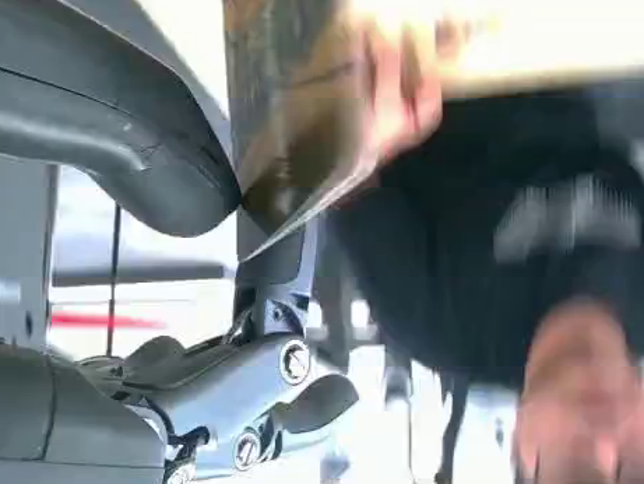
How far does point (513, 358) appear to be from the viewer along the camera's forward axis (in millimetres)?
829

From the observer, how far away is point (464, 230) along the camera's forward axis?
84.9 cm

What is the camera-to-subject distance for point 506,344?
32.70 inches

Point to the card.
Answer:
(288, 52)

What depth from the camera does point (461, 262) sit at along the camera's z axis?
2.772 ft

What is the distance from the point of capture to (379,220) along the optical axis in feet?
2.783
